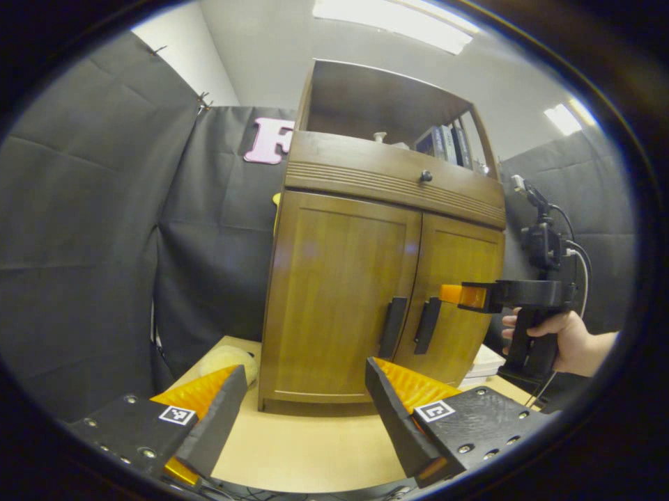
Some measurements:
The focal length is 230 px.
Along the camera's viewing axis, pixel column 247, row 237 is 37.9 inches out.
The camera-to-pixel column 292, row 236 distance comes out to 15.8 inches.
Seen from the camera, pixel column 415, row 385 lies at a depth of 4.1 inches.
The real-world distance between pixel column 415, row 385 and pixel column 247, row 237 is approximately 38.6 inches.
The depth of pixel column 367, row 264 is 16.8 inches.
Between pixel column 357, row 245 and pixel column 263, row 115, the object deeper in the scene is pixel column 263, row 115.
